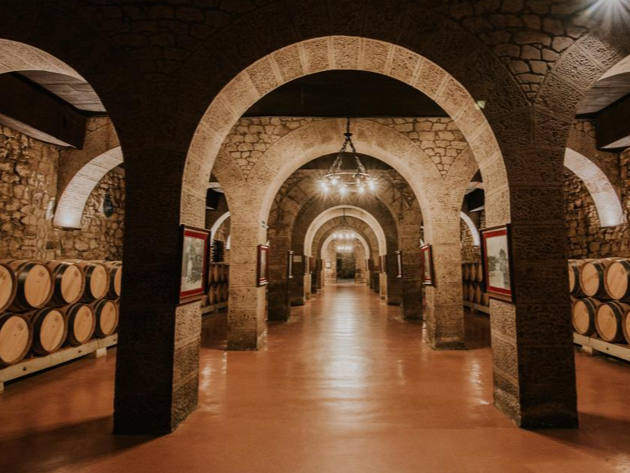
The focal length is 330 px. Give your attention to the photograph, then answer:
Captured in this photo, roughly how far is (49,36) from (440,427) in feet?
15.1

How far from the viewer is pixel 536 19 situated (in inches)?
106

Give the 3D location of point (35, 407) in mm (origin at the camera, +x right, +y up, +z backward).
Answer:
(-2594, -1623, -3536)

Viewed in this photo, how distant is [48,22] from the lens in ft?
10.2

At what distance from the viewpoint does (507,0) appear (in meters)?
2.75

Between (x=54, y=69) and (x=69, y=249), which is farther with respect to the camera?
(x=69, y=249)

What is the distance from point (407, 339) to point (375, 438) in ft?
12.3

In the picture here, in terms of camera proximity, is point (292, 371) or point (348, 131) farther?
point (348, 131)

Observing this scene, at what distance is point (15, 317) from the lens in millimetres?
4089

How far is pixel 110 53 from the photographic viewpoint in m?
3.11

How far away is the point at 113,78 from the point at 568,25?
13.1ft

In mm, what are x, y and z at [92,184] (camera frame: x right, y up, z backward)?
(-4143, 994, -6954)

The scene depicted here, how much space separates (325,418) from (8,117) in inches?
229

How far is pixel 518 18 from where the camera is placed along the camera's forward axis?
2.73 metres

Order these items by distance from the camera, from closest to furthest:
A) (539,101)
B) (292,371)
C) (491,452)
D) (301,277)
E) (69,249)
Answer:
(491,452) < (539,101) < (292,371) < (69,249) < (301,277)

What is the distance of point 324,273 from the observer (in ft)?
75.7

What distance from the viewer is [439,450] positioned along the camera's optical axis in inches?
89.1

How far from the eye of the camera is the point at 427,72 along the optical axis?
121 inches

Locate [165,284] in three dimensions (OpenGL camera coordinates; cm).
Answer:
(-120, -40, -294)

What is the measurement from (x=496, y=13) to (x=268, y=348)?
5.40 m

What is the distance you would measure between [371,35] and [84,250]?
6.88m

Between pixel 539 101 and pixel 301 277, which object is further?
pixel 301 277

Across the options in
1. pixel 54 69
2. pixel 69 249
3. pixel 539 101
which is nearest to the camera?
pixel 539 101
